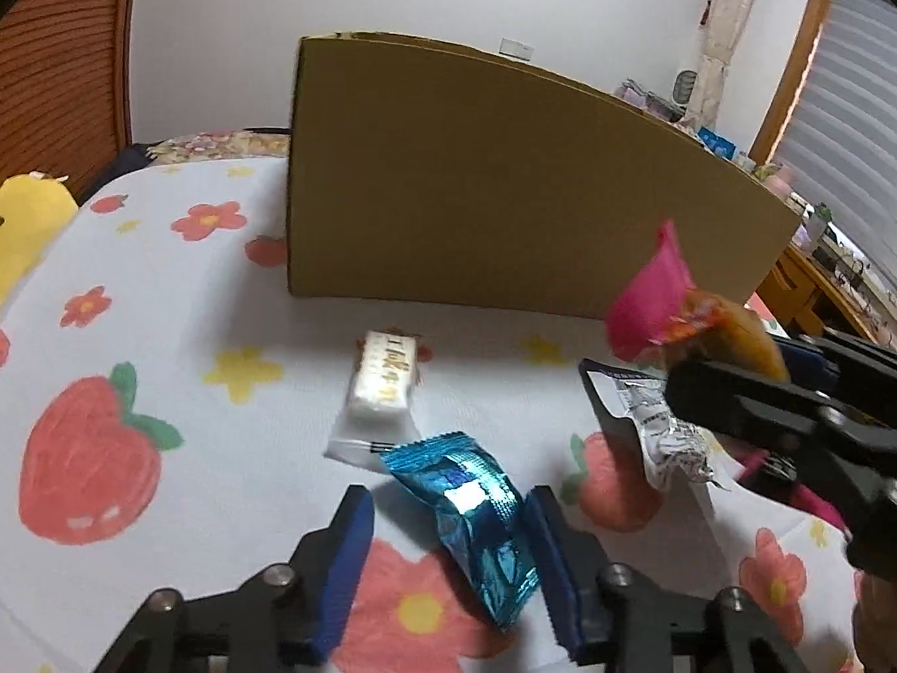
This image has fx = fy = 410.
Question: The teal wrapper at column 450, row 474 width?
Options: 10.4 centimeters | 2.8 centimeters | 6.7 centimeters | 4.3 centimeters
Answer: 2.8 centimeters

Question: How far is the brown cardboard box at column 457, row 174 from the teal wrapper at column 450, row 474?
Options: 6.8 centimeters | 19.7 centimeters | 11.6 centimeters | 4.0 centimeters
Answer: 11.6 centimeters

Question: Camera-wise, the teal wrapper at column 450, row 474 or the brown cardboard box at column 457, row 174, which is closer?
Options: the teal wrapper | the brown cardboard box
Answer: the teal wrapper

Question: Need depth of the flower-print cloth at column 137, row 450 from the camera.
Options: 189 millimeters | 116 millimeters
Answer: 116 millimeters

